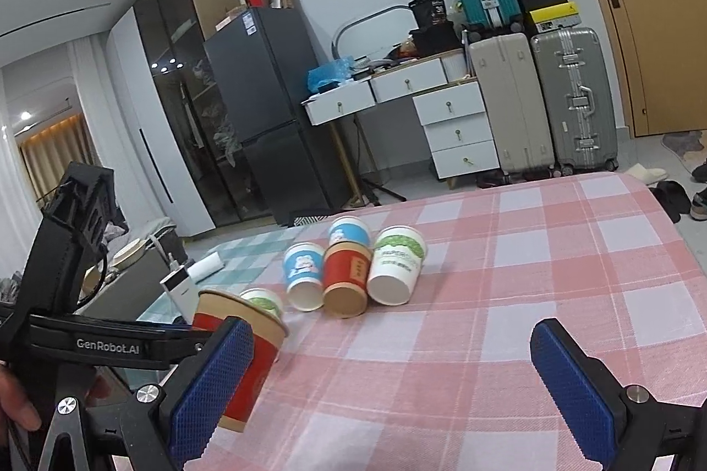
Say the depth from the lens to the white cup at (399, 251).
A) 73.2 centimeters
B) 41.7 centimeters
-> B) 41.7 centimeters
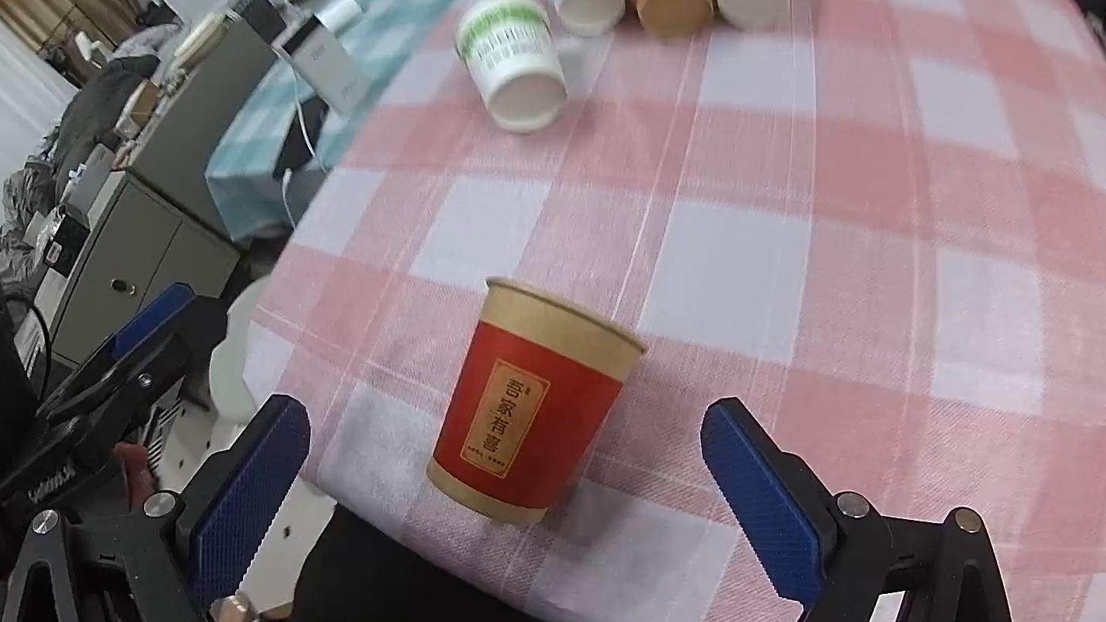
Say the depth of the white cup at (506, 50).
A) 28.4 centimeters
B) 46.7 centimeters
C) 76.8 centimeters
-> A) 28.4 centimeters
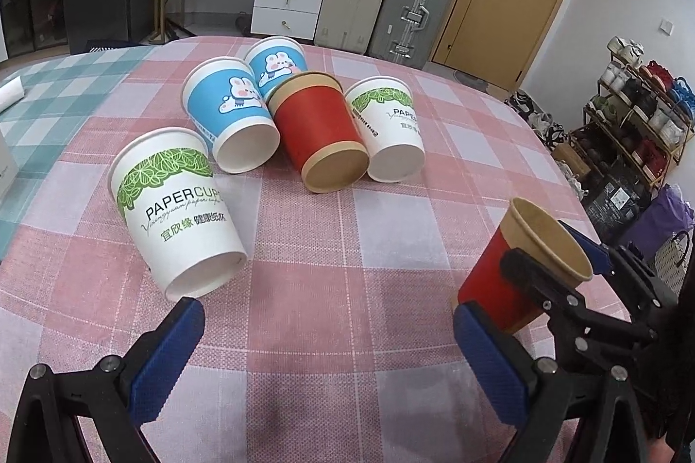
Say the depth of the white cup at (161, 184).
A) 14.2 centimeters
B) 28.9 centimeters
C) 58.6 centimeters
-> A) 14.2 centimeters
